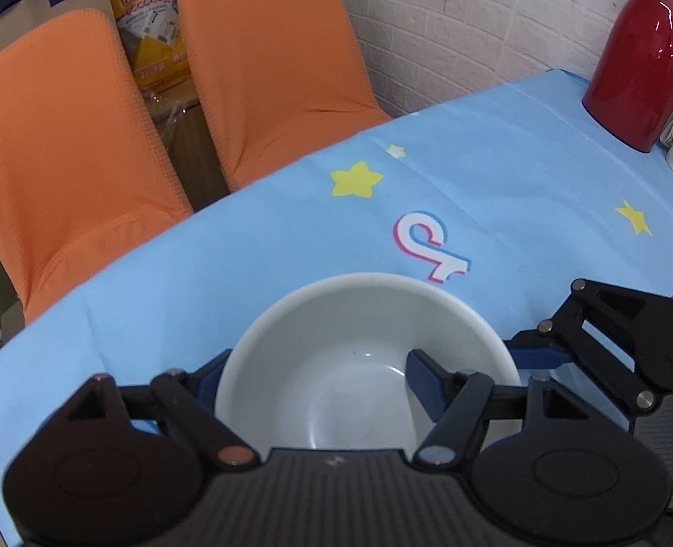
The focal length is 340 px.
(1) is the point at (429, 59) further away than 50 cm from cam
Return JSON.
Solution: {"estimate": true}
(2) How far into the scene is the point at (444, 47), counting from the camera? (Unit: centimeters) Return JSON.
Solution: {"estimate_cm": 61.3}
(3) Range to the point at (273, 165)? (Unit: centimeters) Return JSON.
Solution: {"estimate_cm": 62.0}
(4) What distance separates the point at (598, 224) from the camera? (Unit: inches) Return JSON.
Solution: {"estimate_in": 9.2}
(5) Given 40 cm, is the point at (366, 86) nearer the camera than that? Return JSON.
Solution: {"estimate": false}
